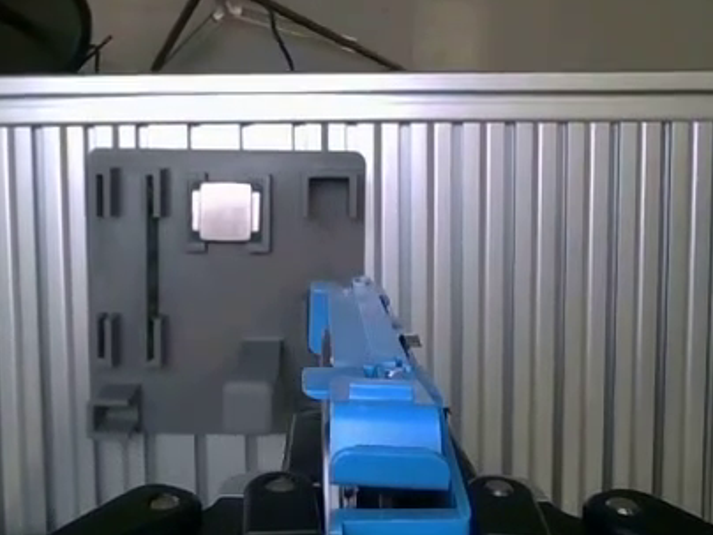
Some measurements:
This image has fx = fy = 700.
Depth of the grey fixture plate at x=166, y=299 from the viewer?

51.5 centimeters

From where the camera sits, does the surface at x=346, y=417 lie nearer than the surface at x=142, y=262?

Yes

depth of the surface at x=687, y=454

57.2 centimeters

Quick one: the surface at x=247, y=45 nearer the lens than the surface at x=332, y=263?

No

